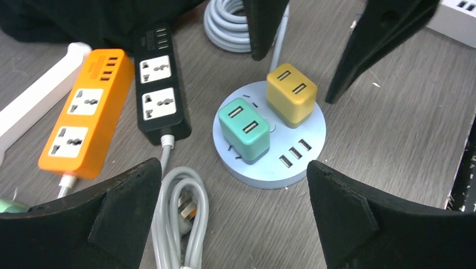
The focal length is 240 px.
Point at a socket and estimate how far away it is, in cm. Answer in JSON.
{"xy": [70, 137], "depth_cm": 25.0}
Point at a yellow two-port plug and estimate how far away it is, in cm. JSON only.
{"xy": [291, 91], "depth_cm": 19.4}
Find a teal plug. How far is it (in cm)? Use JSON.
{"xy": [245, 127], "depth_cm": 18.4}
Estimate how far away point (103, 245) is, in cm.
8.4
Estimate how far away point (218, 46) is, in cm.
32.2
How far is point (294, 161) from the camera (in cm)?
21.5
